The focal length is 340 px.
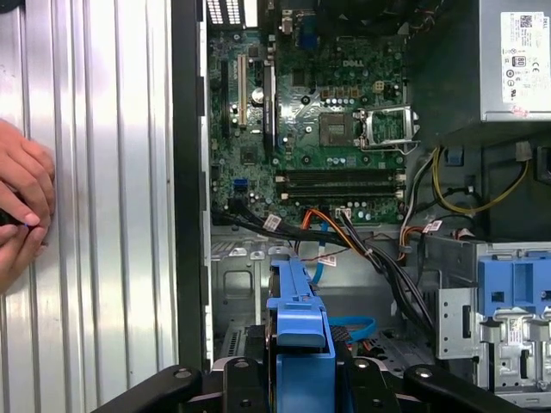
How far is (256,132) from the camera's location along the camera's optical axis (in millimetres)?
423

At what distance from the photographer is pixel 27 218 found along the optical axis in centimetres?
37.7

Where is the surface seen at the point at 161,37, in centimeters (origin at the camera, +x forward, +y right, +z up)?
(44.0, -14.5, 22.5)

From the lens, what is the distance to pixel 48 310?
438 millimetres

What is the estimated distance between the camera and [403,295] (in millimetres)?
333

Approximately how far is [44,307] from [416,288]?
1.492ft

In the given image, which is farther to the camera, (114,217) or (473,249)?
(114,217)

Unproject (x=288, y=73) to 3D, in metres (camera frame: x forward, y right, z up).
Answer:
(0.425, 0.019, 0.171)

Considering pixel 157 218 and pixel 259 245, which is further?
pixel 157 218

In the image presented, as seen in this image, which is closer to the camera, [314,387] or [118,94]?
[314,387]

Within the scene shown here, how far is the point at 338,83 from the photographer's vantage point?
42.7 centimetres

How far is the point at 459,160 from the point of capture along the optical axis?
1.449 ft

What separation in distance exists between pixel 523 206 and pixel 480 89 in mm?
155

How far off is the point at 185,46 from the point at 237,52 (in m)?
0.172

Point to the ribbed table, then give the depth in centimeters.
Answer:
(104, 173), 43.9 centimeters

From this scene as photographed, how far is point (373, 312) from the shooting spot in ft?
1.475

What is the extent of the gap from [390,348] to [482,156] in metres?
0.273

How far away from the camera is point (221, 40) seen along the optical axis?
422 millimetres
